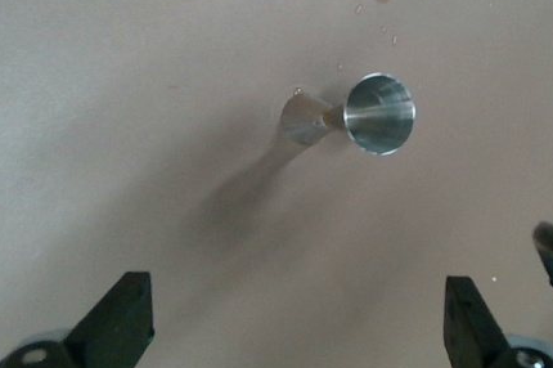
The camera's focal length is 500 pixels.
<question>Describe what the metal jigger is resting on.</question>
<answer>The jigger is on a plain, pale greyish-beige surface.</answer>
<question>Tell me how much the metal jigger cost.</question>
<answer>I can't tell what the jigger cost from a photo.</answer>
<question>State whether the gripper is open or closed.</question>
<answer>The gripper is open, with its two dark fingers spread wide apart.</answer>
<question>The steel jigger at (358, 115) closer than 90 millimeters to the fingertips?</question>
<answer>No</answer>
